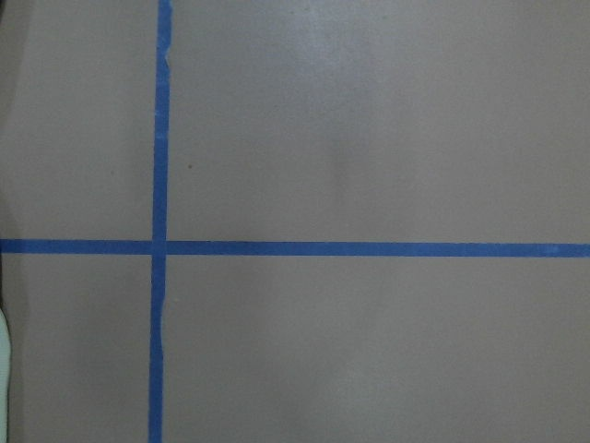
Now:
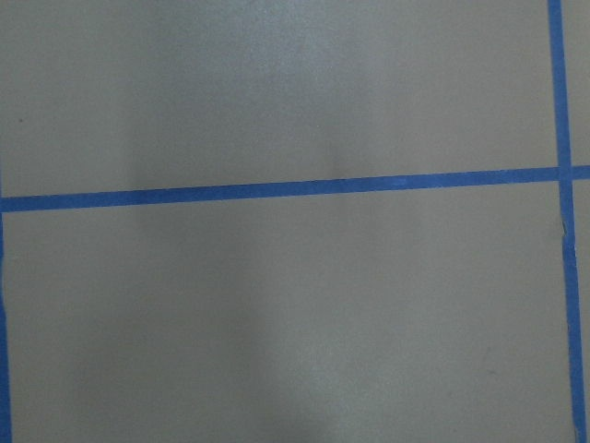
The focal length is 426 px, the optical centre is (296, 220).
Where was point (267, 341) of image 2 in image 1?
[410, 396]
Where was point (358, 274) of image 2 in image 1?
[502, 336]
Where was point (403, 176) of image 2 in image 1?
[553, 243]
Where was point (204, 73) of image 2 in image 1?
[367, 130]
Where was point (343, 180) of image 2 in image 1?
[495, 243]
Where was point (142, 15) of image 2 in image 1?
[311, 69]
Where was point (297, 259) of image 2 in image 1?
[444, 318]
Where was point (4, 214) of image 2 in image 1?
[166, 256]
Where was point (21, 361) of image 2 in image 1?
[174, 399]
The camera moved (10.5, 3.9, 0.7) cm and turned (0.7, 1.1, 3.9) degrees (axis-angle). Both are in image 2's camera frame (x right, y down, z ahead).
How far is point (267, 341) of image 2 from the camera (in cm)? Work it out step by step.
In image 1: (410, 396)
Lens distortion: small
Corrected for the turn = (410, 396) rotated by (-0.7, -1.1, -3.9) degrees = (414, 393)
Shift in x = 414 − 267 = 147 px
Pixels from centre = 414 − 296 = 118 px
Depth = (focal length × move right − pixels from centre × move ahead) / shift = (426 × 10.5 − 118 × 0.7) / 147 = (4473 − 82.6) / 147 = 4390.4 / 147 = 29.9 cm
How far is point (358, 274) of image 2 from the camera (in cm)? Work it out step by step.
In image 1: (502, 336)
Lens distortion: small
Corrected for the turn = (502, 336) rotated by (-0.7, -1.1, -3.9) degrees = (500, 327)
Shift in x = 500 − 358 = 142 px
Pixels from centre = 500 − 296 = 204 px
Depth = (focal length × move right − pixels from centre × move ahead) / shift = (426 × 10.5 − 204 × 0.7) / 142 = (4473 − 142.8) / 142 = 4330.2 / 142 = 30.5 cm
